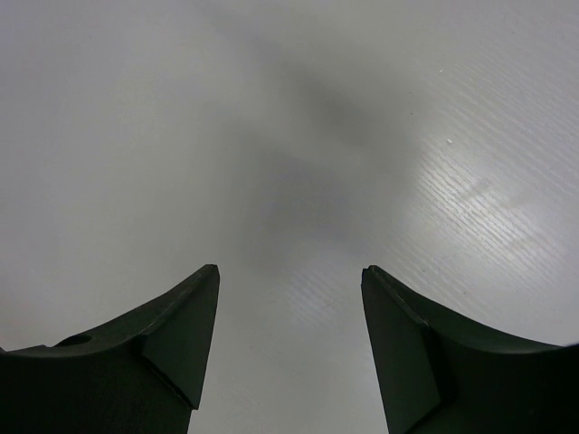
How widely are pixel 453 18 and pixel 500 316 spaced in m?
0.190

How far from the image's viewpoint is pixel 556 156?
0.209 m

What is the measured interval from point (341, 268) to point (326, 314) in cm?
3.8

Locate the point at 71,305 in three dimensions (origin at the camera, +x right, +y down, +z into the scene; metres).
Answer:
(-0.207, 0.077, 0.324)

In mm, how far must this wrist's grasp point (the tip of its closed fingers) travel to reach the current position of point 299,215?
109

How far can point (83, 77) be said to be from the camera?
0.275 metres

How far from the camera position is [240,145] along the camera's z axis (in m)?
0.255

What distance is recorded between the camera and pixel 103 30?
26.3cm

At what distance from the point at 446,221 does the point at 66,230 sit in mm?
309

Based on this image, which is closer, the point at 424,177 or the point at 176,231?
the point at 424,177

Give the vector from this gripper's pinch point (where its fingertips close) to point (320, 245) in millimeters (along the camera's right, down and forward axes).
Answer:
(20, -4, 106)

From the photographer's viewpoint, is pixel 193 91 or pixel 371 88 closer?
pixel 371 88

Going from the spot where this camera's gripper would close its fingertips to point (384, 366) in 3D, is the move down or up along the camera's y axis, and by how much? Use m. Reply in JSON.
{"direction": "down", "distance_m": 0.025}

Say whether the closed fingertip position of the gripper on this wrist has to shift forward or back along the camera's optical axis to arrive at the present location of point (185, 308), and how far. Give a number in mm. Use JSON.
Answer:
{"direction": "back", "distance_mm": 47}

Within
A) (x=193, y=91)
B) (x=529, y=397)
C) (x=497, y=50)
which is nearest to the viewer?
(x=529, y=397)

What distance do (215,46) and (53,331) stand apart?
11.82 inches

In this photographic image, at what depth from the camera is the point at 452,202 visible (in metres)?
0.228

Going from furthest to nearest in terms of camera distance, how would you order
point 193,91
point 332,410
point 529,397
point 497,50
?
point 332,410 > point 193,91 > point 497,50 > point 529,397

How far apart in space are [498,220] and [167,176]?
0.235 m

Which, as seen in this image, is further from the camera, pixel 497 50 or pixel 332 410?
pixel 332 410

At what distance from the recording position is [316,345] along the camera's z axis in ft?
0.893

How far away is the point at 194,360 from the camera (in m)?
0.112

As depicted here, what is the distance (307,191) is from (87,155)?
0.185 m

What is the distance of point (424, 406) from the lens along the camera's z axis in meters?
0.080

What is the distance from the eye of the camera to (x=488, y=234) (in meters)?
0.227

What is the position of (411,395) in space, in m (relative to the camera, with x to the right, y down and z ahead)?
(0.029, 0.044, 0.090)

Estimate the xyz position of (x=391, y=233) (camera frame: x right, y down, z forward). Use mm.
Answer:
(64, 8, 241)
